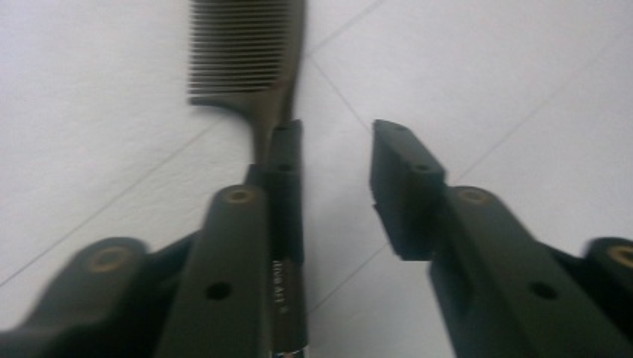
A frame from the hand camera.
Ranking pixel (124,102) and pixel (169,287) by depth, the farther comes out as pixel (124,102).
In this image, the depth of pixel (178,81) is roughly 0.145 m.
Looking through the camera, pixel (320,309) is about 0.147 m away.
